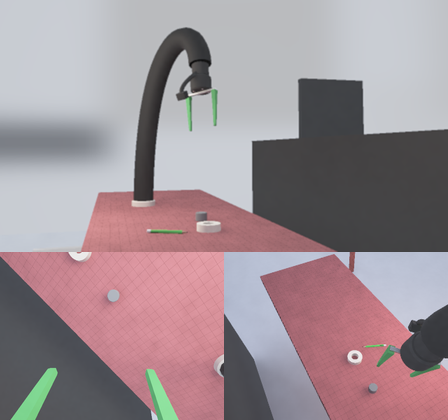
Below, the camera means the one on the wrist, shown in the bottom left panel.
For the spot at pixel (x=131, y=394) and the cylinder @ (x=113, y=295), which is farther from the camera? The spot at pixel (x=131, y=394)
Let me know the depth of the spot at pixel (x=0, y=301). About 60.6 centimeters
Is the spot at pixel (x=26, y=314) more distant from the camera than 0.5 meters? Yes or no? Yes
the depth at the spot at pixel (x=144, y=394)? About 47.9 centimeters
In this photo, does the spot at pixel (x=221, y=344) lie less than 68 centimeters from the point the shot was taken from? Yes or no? Yes
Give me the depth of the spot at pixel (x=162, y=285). About 32.1 centimeters
